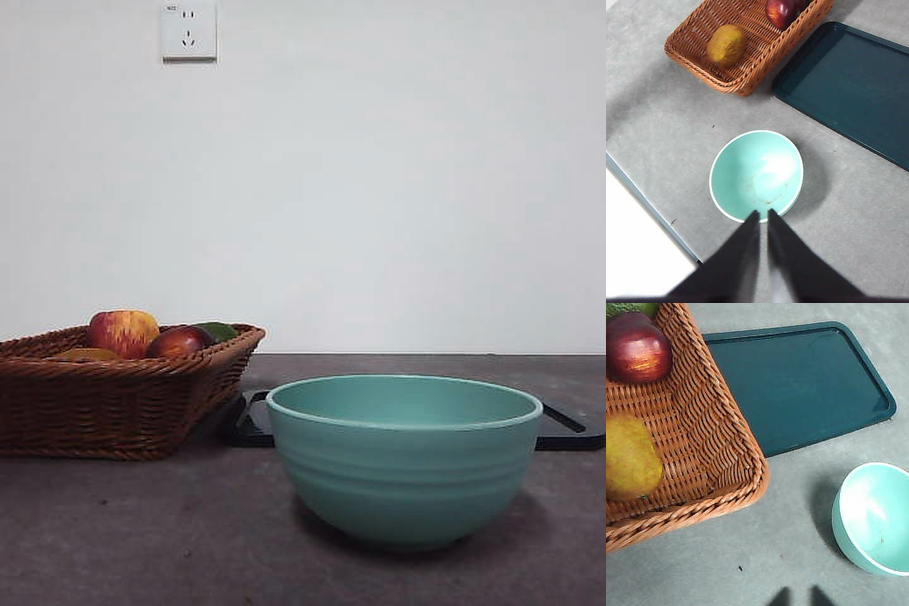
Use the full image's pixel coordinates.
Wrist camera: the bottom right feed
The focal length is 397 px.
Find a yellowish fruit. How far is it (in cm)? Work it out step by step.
Position in the image: (621, 456)
Edge pixels: (606, 418), (637, 498)
Apparent size = √((637 - 606)² + (498 - 418)²) = 86 px
Real size ≈ 6.7 cm
Distance = focal length × real size / apparent size = 397 × 6.7 / 86 = 30.9 cm
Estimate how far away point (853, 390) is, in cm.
52.6
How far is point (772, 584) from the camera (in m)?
0.370
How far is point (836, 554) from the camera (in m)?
0.414
